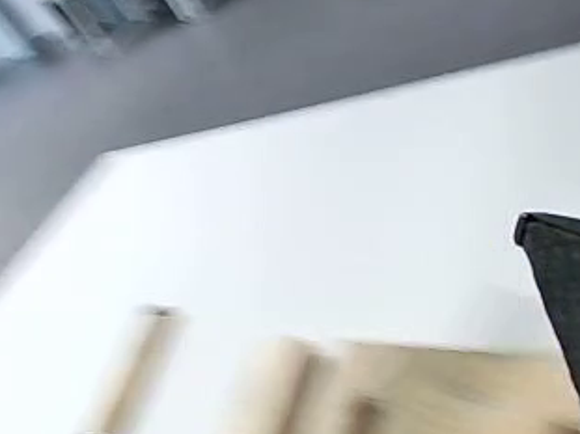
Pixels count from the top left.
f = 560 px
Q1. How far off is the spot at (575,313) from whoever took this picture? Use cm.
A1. 8.5

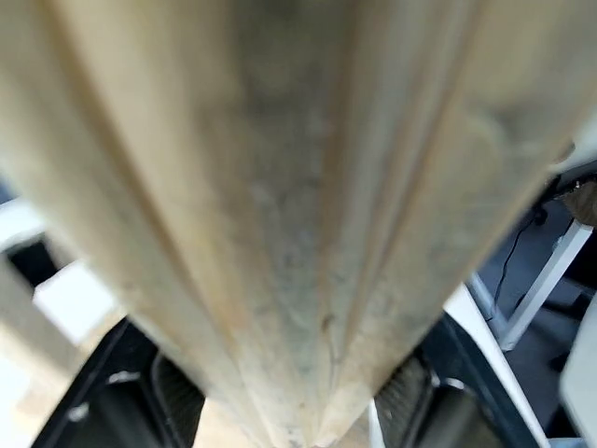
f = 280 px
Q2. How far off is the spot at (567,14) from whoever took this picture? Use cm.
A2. 2.5

